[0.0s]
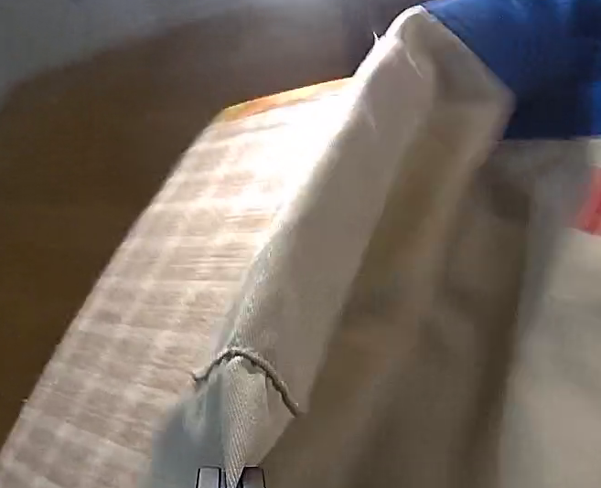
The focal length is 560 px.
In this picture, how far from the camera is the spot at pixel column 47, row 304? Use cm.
113

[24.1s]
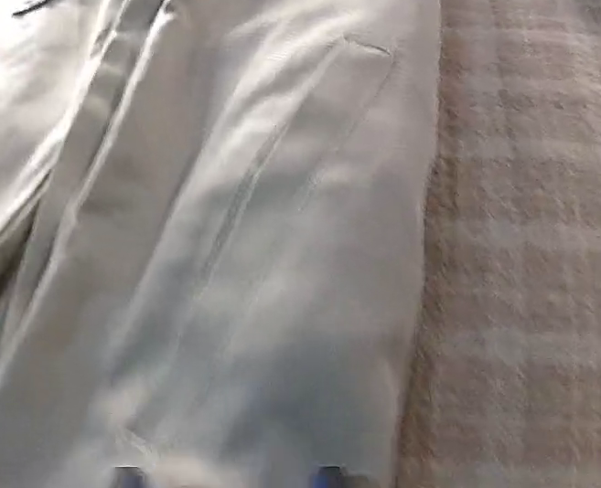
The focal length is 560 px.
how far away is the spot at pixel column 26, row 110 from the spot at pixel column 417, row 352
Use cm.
23

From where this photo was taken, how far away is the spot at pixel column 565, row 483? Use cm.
13

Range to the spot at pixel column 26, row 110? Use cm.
27

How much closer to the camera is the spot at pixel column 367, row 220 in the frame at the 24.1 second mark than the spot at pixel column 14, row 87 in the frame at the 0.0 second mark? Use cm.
234

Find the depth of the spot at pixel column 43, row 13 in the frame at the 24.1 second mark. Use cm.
34

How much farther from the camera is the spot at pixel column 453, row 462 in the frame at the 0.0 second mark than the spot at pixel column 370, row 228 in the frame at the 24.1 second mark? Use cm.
4

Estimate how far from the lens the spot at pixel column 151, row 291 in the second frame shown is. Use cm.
18

